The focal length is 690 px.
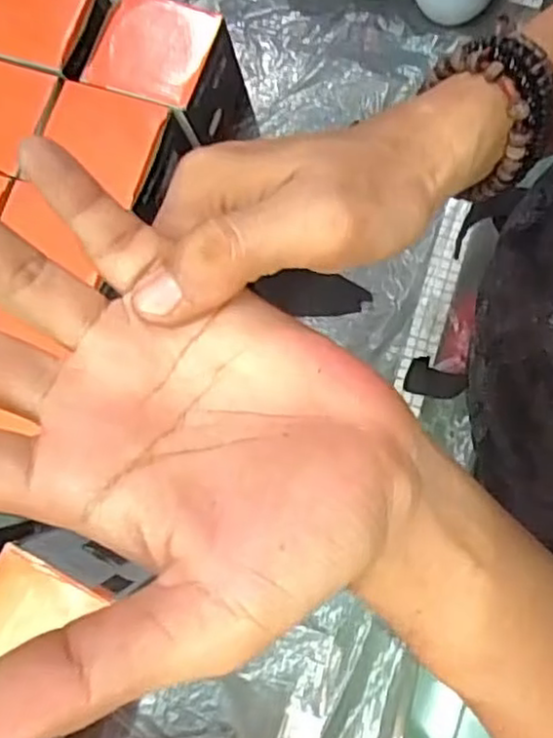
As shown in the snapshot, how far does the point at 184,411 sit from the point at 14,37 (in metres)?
0.50

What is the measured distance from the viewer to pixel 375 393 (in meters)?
0.21

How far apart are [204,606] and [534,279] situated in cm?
25.8

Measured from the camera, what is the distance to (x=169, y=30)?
555 mm

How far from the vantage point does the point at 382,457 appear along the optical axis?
201 mm

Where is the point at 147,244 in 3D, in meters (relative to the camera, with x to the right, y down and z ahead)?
(-0.038, -0.038, 0.211)

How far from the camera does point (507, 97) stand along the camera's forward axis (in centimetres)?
25.3

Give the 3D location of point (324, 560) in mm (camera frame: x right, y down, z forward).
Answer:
(13, 48, 184)

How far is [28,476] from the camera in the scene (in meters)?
0.19

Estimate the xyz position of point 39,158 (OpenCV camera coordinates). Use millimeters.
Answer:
(-64, -58, 193)

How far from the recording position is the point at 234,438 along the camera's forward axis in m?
0.20

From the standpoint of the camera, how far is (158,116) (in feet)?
1.81

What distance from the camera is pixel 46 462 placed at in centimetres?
19.2

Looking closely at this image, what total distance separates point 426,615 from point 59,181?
0.17m

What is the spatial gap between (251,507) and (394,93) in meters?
0.57

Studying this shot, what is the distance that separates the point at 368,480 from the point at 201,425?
0.05m

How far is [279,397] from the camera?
209 millimetres

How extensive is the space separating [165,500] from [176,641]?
0.111ft
